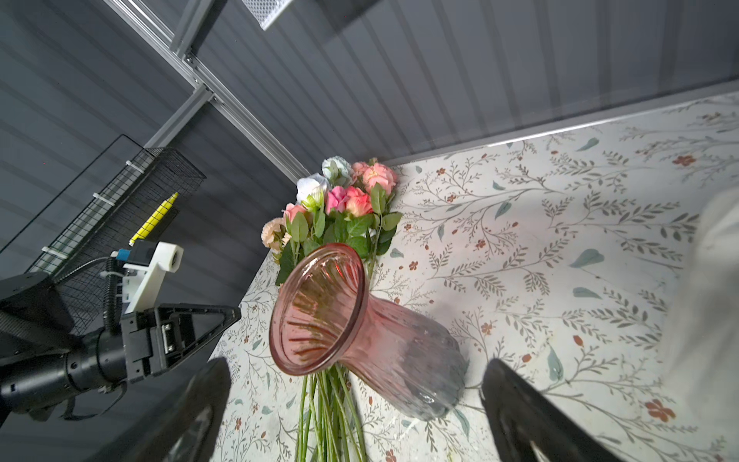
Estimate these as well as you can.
Can you tell me whether point (628, 427) or point (308, 80) is closer to the camera? Reply in plain English. -> I'd say point (628, 427).
Say the depth of point (509, 280). Reply in plain English. -> Looks like 326 mm.
From where the camera stands, is point (325, 46) or point (457, 415) closer? Reply in plain English. -> Point (457, 415) is closer.
Please compute the straight-line distance between point (308, 80) and point (628, 427). Reply in plain English. -> Looks like 675 mm.
At what distance from the camera does point (111, 206) appear? Reply in plain English. -> Roughly 565 mm from the viewpoint.
For this image, determine the depth of point (417, 175). Reply in plain English. -> About 548 mm.
